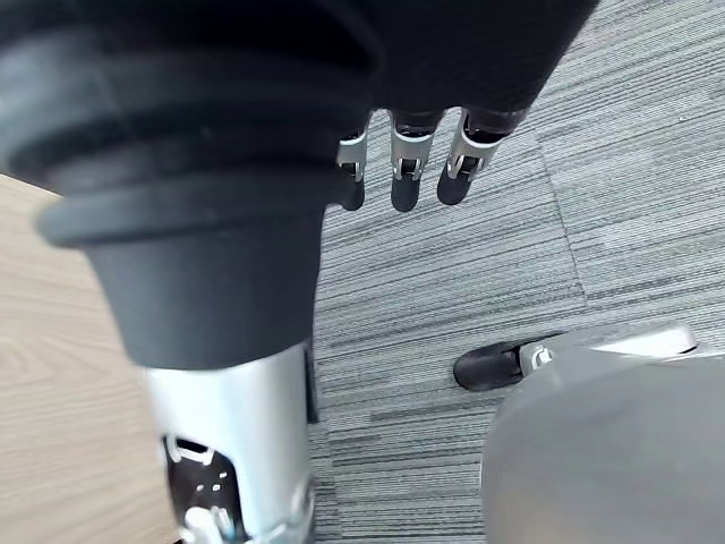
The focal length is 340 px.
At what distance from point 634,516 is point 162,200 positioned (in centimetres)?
16.7

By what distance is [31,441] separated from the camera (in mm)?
311

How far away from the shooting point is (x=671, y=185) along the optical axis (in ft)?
1.664

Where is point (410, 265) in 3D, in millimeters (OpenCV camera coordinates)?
(109, -38, 644)

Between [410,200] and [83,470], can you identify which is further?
[83,470]

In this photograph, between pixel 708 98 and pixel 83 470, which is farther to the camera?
pixel 708 98

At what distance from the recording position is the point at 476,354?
0.558 metres

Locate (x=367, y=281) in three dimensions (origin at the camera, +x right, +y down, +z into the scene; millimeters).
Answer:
(28, -8, 672)

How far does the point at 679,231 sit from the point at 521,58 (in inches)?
24.58

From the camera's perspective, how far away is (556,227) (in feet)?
1.838

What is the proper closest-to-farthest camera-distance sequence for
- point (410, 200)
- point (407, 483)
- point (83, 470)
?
1. point (410, 200)
2. point (83, 470)
3. point (407, 483)

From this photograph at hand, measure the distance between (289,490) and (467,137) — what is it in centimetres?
13.3

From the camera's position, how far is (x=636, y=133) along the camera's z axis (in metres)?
0.536

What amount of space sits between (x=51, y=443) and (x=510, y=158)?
0.746m

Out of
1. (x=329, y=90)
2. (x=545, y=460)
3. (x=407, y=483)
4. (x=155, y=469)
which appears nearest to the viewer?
(x=329, y=90)

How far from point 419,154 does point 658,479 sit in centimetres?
16.1

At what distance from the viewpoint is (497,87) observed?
75 mm

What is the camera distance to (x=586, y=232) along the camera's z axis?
21.36 inches

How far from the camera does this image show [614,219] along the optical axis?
1.738ft

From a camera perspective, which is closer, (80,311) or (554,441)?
(554,441)

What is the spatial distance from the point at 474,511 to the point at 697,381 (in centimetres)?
51.5

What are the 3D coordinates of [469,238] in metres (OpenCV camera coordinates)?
(0.209, -0.085, 0.611)

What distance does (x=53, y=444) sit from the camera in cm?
32.7
